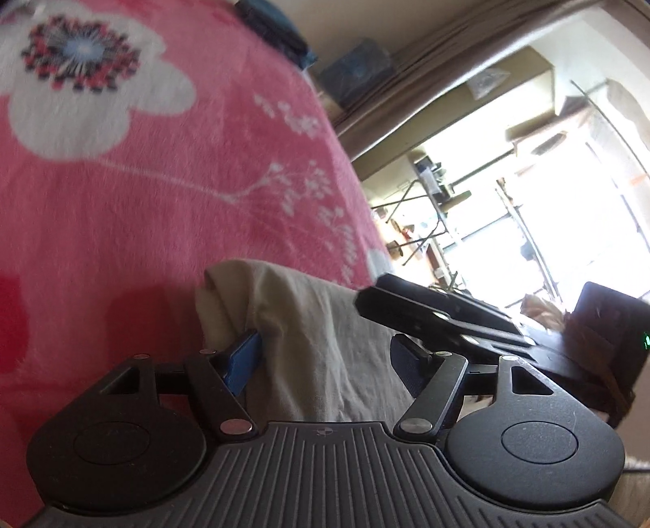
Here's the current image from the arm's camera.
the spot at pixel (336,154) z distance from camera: 18.8 inches
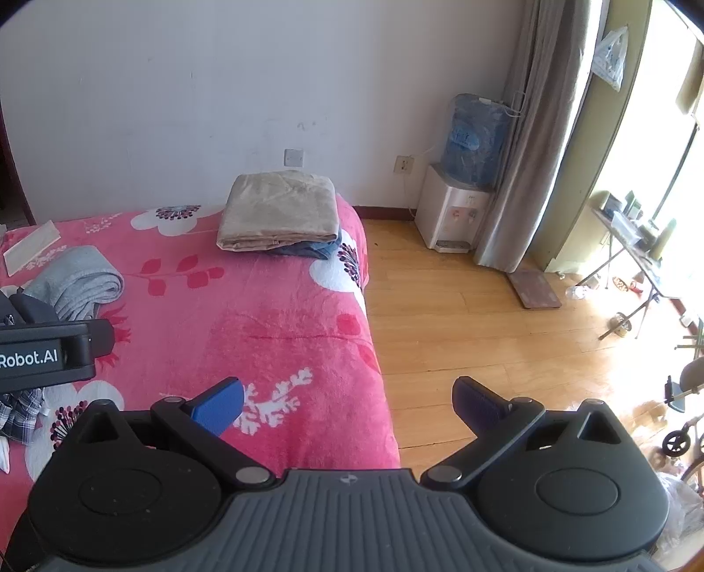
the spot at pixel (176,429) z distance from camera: 2.8 inches
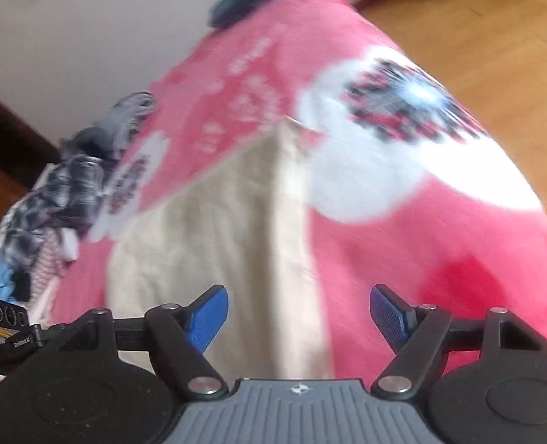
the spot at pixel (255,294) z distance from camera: 7.6 inches
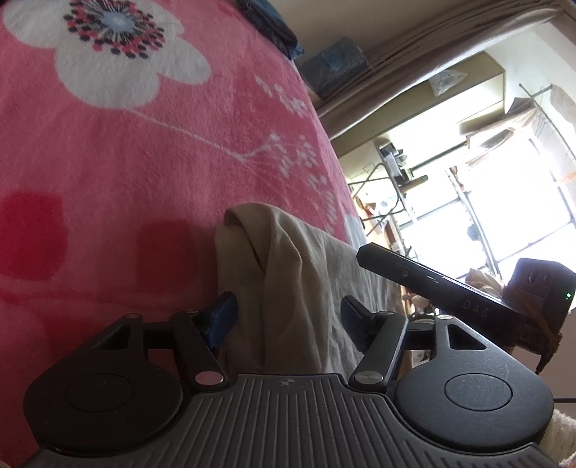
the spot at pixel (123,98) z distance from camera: 6.0 inches
